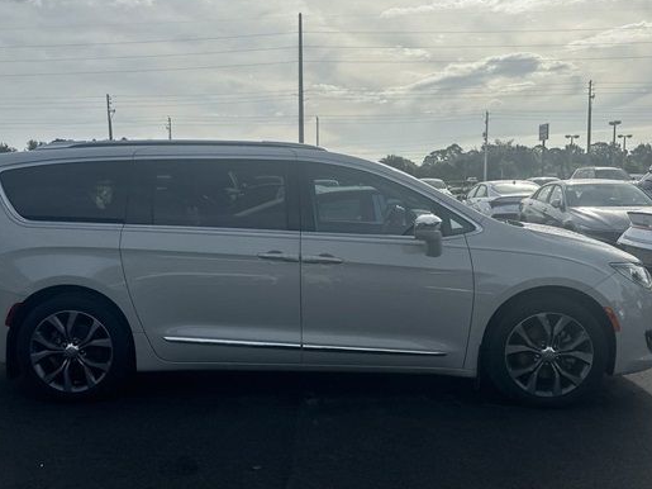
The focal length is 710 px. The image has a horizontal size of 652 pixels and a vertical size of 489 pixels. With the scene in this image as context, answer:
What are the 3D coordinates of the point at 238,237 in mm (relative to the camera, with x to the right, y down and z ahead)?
(-605, -48, 4910)

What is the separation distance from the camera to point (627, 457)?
4132mm

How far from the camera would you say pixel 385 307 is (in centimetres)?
488

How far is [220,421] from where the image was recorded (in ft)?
15.3

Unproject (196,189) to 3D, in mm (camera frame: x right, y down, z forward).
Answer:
(-922, -393, 5065)

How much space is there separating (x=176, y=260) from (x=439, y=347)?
6.28 ft

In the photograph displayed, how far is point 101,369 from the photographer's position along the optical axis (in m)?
4.96

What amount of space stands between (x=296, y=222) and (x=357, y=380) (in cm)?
141

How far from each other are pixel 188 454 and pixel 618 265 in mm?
3184

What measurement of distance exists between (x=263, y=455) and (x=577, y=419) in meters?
2.13

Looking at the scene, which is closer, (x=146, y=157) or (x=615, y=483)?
(x=615, y=483)

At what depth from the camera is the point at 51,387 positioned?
4936mm

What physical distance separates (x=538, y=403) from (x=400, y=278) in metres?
1.28

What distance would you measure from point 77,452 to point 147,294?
1204 mm

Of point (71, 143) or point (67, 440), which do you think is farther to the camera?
point (71, 143)

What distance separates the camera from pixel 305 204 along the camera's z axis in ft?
16.5

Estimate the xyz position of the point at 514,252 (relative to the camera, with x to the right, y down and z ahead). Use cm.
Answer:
(129, 6, 494)

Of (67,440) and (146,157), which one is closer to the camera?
(67,440)

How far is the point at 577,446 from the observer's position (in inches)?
169

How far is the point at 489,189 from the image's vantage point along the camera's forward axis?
19044mm

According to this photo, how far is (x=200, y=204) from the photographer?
5.03m
